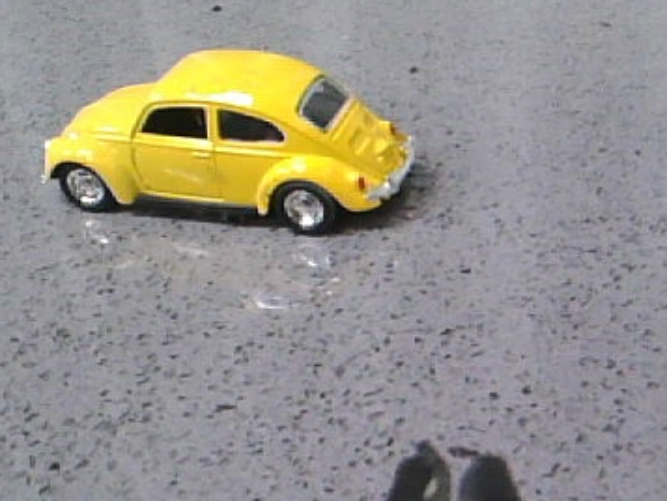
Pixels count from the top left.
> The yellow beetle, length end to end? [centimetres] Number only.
10.3
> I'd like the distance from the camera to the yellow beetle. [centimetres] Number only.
25.6
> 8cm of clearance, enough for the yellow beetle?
yes
